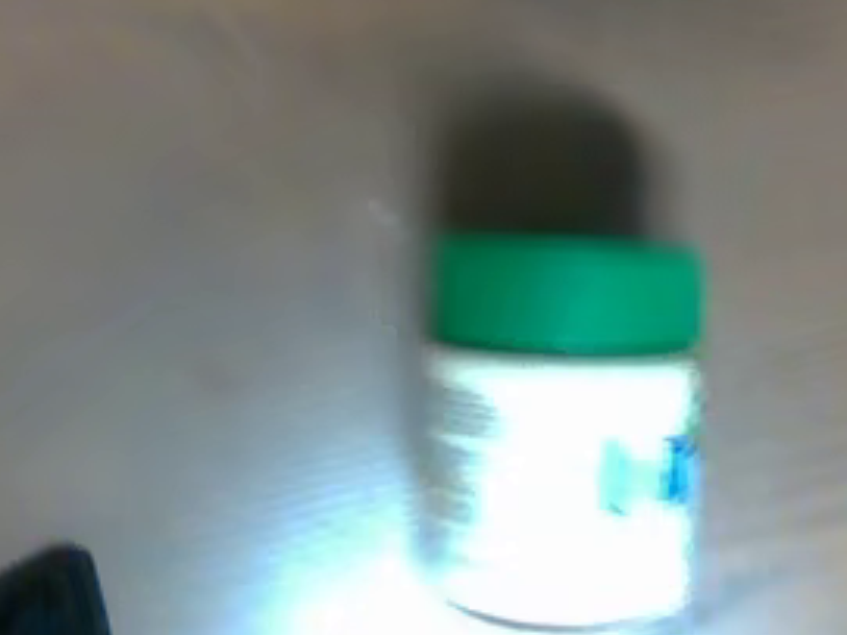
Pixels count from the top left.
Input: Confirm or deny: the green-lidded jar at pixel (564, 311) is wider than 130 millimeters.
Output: No
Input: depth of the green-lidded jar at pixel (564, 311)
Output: 8.7 inches
